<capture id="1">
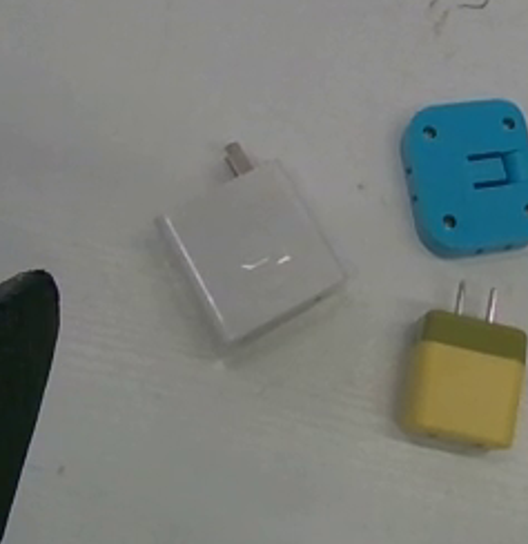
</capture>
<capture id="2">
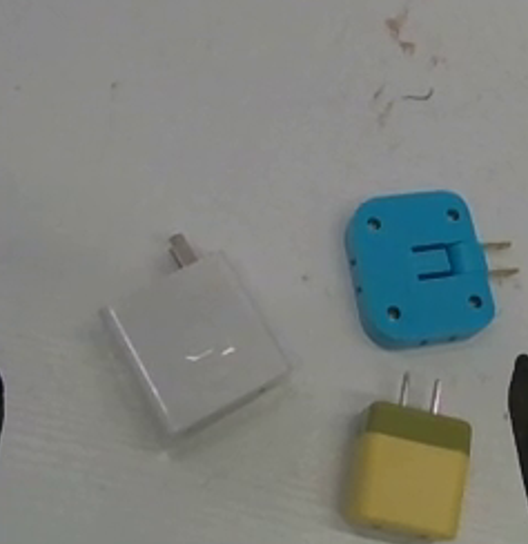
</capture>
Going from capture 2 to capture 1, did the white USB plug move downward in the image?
no
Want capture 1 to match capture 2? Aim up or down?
up
